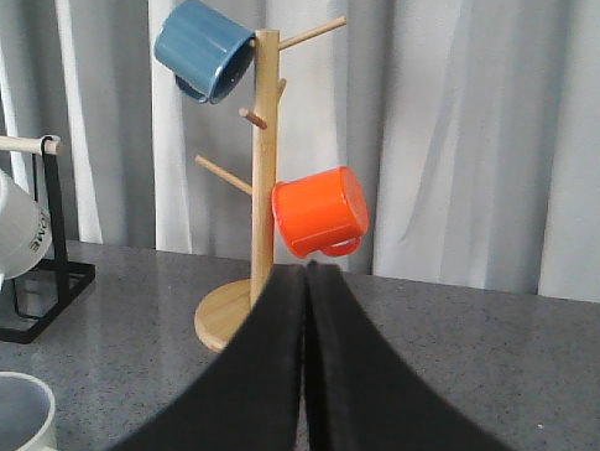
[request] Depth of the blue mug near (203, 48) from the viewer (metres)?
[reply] It's 0.520 metres away.
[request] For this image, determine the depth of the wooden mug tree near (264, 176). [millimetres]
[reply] 565 millimetres from the camera.
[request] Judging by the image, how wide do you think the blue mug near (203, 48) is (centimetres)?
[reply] Just about 8.3 centimetres.
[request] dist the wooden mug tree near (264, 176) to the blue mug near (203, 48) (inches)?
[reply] Somewhere around 5.1 inches.
